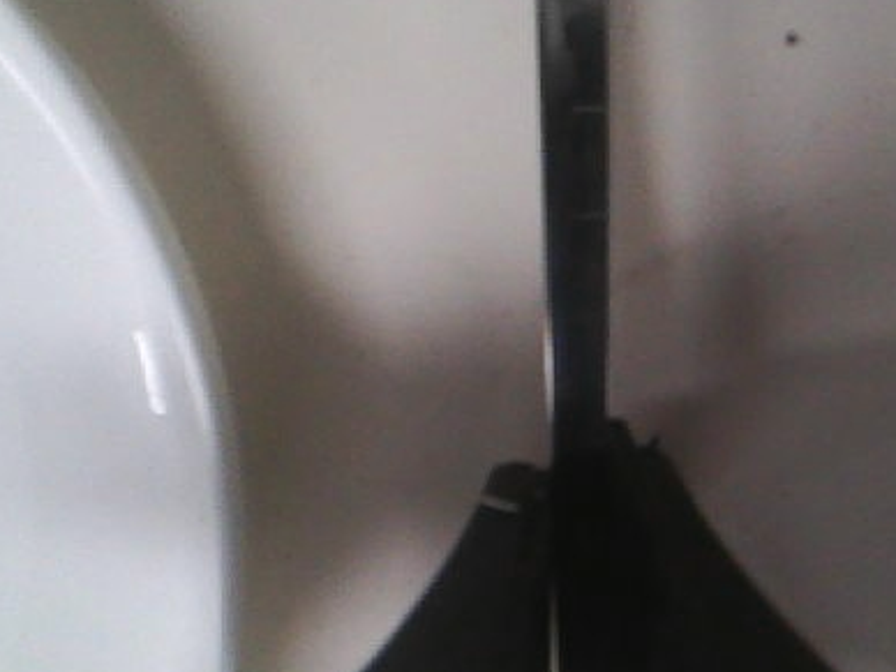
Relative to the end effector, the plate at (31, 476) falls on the left.
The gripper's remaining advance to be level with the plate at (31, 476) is 21 millimeters.
